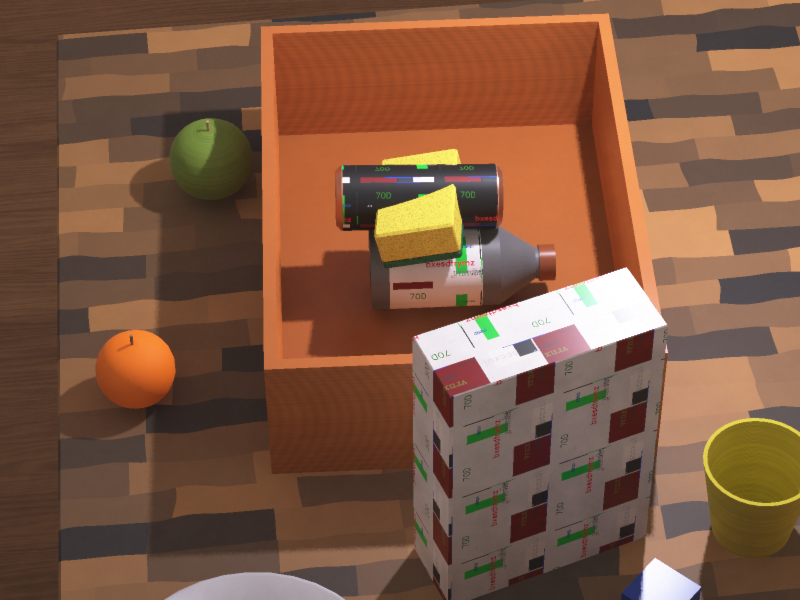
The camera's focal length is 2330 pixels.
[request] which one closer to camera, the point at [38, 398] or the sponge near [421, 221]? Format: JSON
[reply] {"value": "sponge near [421, 221]"}
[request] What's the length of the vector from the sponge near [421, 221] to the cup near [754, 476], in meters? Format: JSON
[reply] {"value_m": 0.33}
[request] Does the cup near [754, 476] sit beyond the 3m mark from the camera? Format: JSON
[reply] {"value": false}
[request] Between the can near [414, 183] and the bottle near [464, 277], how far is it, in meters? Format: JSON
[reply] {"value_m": 0.09}
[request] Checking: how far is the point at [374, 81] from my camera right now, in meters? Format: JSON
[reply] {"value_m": 2.04}
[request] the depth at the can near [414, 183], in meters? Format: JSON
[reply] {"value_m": 1.87}
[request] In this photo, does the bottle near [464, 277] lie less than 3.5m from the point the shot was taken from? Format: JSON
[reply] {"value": true}
